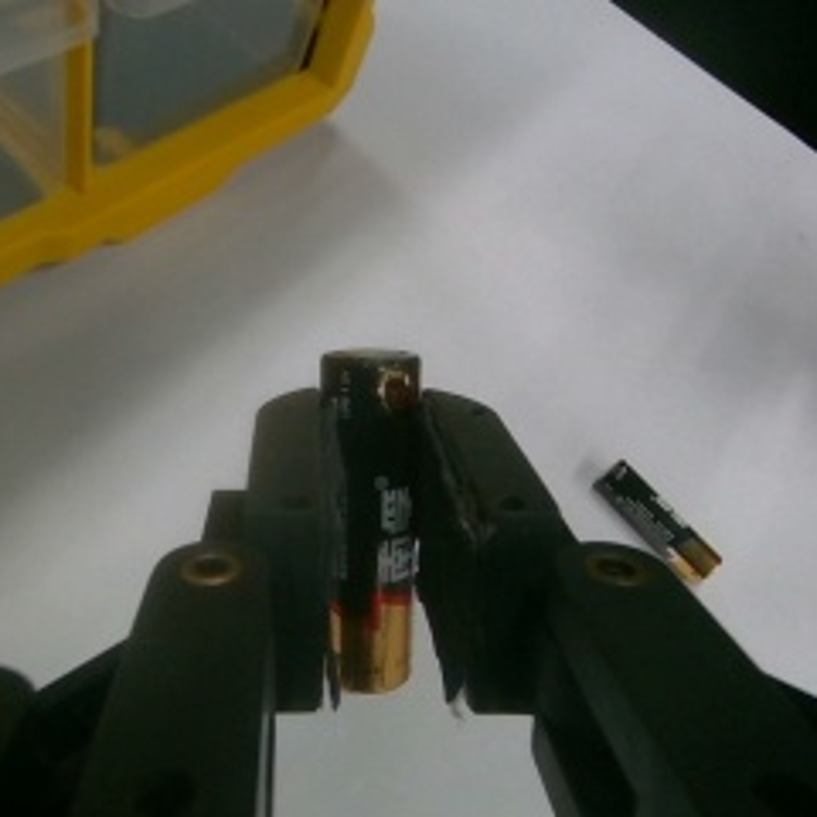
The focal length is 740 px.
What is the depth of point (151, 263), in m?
0.270
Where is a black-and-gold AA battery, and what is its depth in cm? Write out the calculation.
Location: (365, 376)
Endpoints: (369, 352), (369, 689)
Size in pixels = 689 - 352 = 337 px
Physical size ≈ 4.3 cm
Distance = focal length · physical size / size in pixels = 740 · 4.3 / 337 = 9.4 cm
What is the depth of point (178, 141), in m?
0.269
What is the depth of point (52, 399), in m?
0.236
